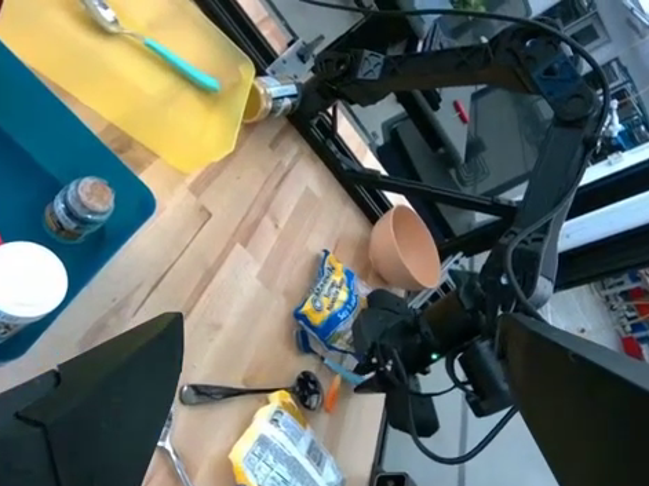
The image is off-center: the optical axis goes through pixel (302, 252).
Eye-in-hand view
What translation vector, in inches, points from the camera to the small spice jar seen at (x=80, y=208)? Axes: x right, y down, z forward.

(-6.8, -1.3, 13.6)

